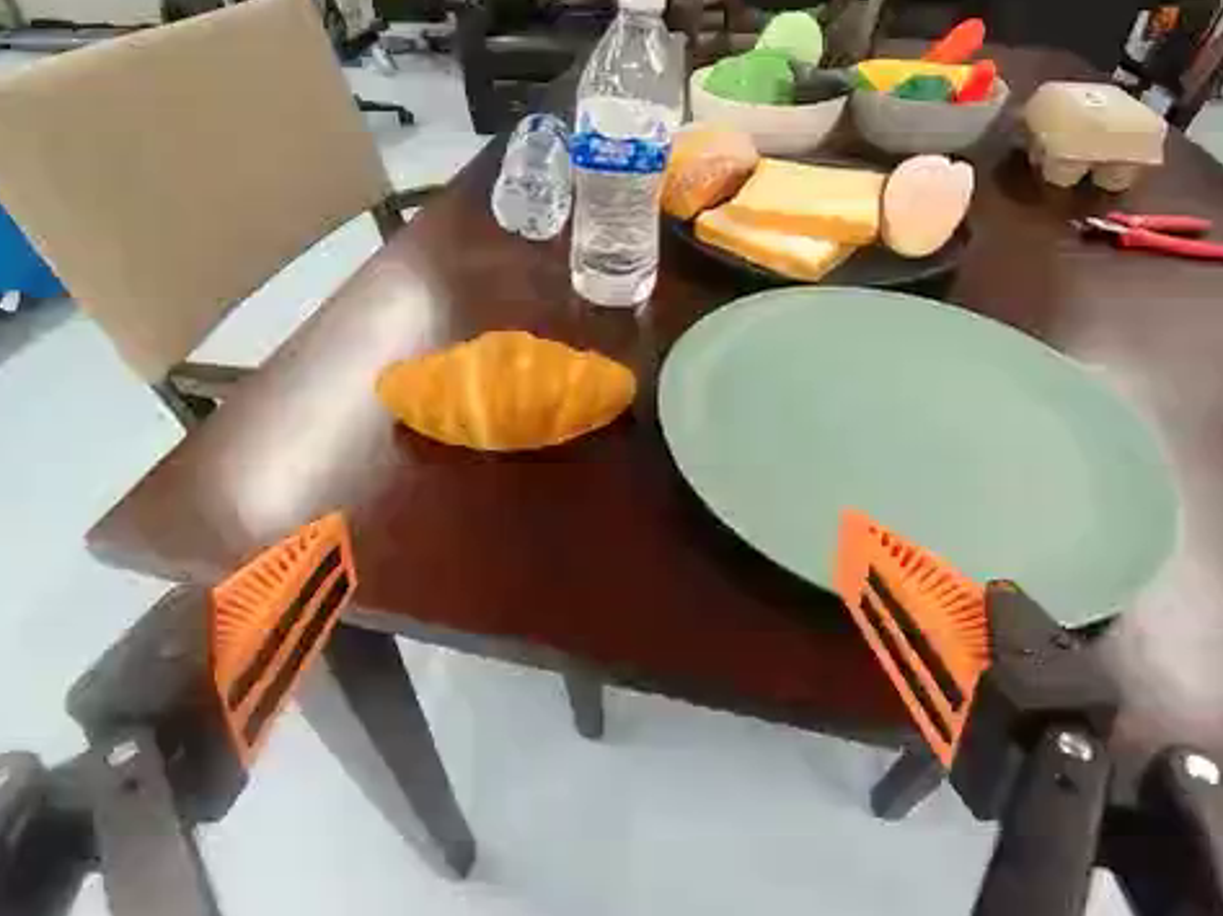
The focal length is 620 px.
Can you estimate how far the croissant at (502, 392) is from the green plate at (813, 404)? Reply in plain English. Around 17.6 cm.
How long is the croissant at (502, 392) physically? Reply in plain English. 14.1 cm.
Estimate the croissant at (502, 392)'s real width, not how big it looks in the image. Reply in plain English. I'd estimate 6.3 cm.
Depth estimate for the croissant at (502, 392), please. Reply in plain English. Estimated at 31.6 cm.
